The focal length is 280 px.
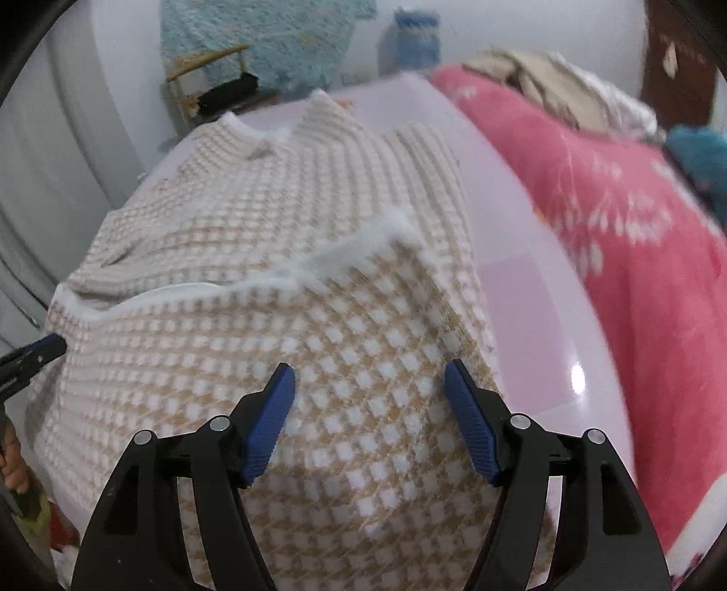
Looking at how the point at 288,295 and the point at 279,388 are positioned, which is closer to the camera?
the point at 279,388

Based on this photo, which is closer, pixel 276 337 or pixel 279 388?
pixel 279 388

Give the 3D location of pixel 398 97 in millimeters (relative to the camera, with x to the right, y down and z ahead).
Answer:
(41, -312, 347)

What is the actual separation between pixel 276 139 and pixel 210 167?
3.11 inches

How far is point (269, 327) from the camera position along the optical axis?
0.118 meters

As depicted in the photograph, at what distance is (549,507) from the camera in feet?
0.244

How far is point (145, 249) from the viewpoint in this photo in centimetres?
15.6

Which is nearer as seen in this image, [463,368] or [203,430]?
[203,430]

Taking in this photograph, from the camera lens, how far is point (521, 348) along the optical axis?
117 mm

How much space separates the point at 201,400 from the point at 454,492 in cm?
10.8

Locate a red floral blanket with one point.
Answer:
[613, 218]

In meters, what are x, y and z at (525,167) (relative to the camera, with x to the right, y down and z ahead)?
(0.142, -0.124, 0.210)

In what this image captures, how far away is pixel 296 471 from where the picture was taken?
88mm

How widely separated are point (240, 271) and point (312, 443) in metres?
0.088

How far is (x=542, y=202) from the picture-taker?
18.9 cm

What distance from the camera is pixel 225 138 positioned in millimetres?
257

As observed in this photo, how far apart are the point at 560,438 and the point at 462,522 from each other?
43 millimetres

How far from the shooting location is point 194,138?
0.407 meters
